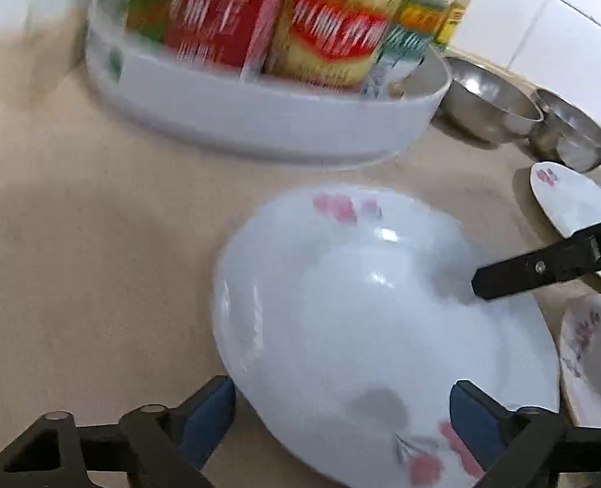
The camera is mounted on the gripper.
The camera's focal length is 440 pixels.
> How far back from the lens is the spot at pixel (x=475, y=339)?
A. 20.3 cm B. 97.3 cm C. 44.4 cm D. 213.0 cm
A
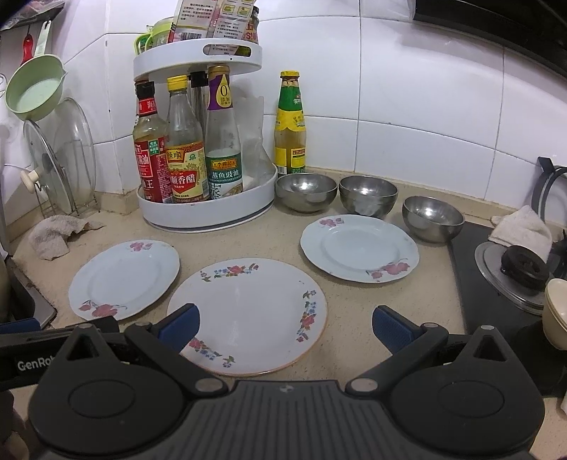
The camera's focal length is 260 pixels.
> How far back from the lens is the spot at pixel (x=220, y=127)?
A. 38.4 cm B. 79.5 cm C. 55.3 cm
A
